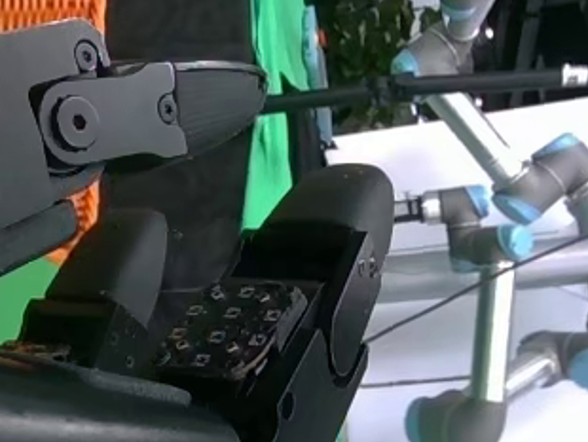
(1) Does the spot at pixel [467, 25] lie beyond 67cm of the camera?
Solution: Yes
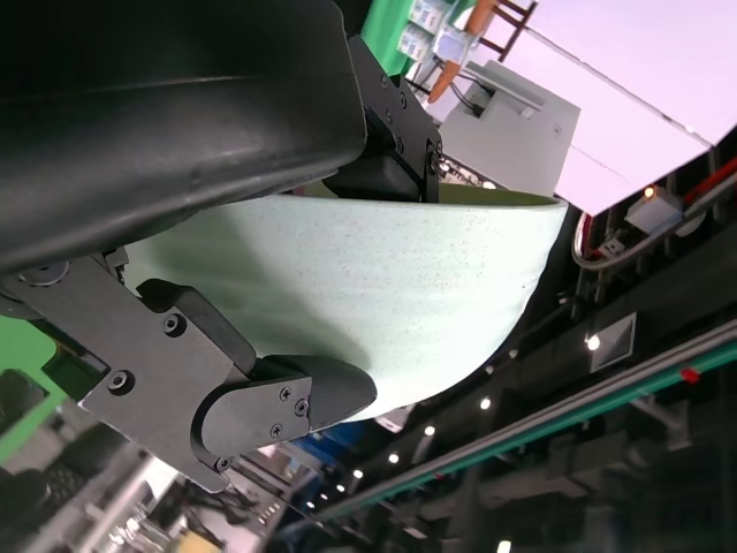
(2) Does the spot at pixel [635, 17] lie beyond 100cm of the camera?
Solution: Yes
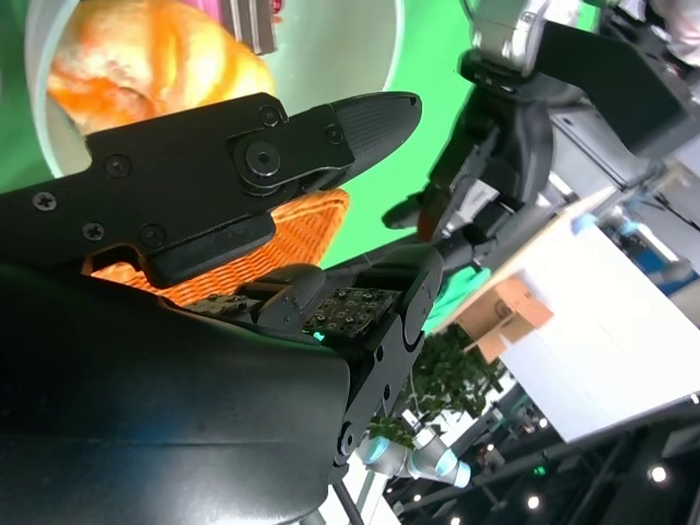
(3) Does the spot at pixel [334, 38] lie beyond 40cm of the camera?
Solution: No
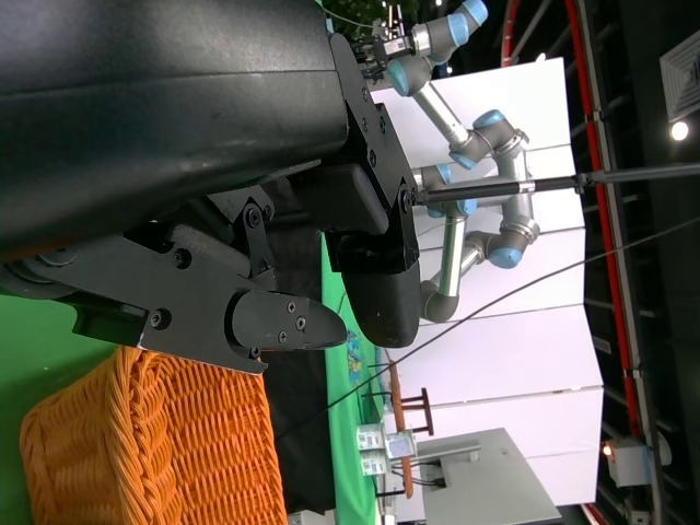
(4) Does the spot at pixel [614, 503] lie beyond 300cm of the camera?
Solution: Yes
